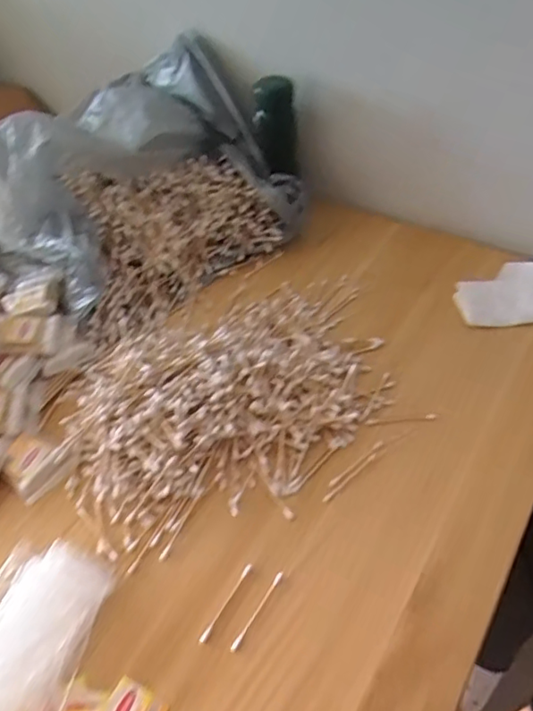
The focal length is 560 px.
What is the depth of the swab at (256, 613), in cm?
44.2
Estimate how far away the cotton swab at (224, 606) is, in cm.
44.8
